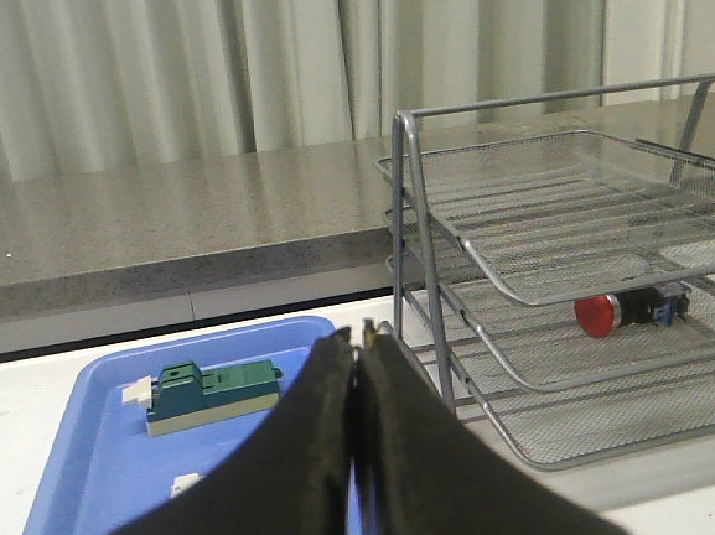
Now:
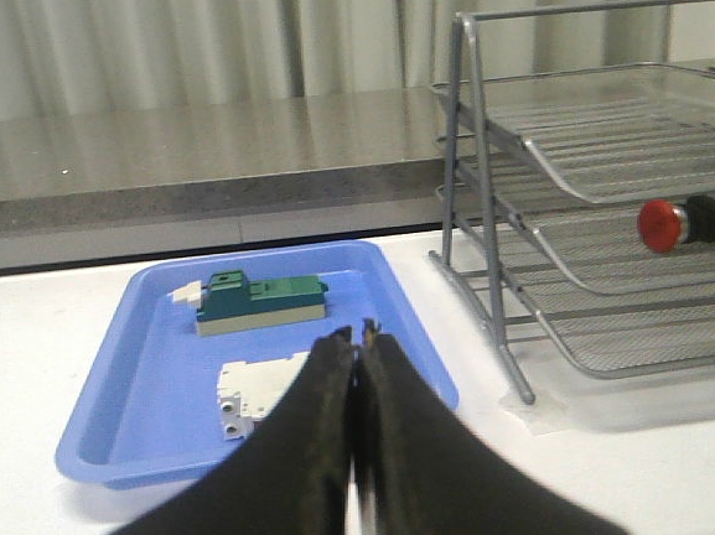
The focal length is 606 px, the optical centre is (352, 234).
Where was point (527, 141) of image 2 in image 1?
[466, 243]
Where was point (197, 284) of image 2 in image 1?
[147, 380]
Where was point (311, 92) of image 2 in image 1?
[262, 146]
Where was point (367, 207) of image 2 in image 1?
[320, 277]
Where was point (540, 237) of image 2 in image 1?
[483, 335]
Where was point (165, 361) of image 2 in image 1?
[116, 466]
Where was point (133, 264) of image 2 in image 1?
[82, 351]
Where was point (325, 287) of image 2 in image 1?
[278, 373]
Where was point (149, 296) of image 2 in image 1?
[99, 390]
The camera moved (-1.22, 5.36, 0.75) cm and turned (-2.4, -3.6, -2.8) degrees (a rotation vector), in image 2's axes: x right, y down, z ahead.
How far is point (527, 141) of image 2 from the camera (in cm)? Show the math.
Same point in image 1: (466, 243)
Lens distortion: small
Without the rotation = (466, 243) rotated by (2.4, 3.6, 2.8) degrees = (506, 224)
Parallax in y = 224 - 141 = 83 px
Pixels from centre = 224 - 234 = -10 px
Depth = (focal length × move down - pixels from centre × move ahead) / parallax = (606 × 5.36 - (-10) × 0.75) / 83 = (3248.16 - (-7.5)) / 83 = 3255.66 / 83 = 39.2 cm
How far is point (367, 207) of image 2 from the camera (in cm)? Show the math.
Same point in image 1: (320, 277)
Lens distortion: small
Without the rotation = (320, 277) rotated by (2.4, 3.6, 2.8) degrees = (357, 251)
Parallax in y = 251 - 207 = 44 px
Pixels from centre = 251 - 234 = 17 px
Depth = (focal length × move down - pixels from centre × move ahead) / parallax = (606 × 5.36 - 17 × 0.75) / 44 = (3248.16 - 12.75) / 44 = 3235.41 / 44 = 73.5 cm
